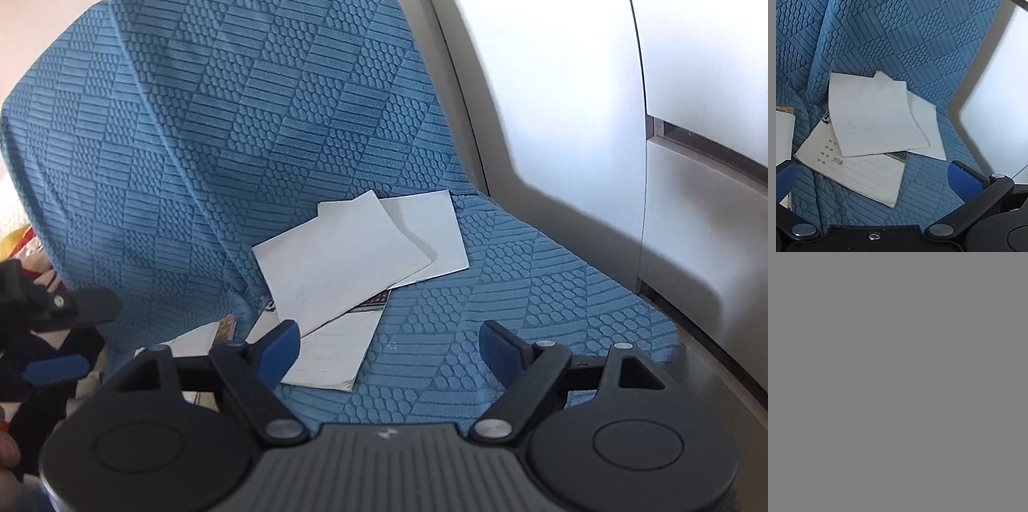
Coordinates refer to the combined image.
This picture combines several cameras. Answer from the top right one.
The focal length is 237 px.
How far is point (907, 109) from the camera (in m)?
0.525
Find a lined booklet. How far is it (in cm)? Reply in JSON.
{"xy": [862, 171], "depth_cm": 37.1}
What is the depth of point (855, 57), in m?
0.440
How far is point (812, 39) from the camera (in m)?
0.396
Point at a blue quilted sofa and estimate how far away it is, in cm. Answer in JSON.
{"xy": [906, 1], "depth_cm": 38.4}
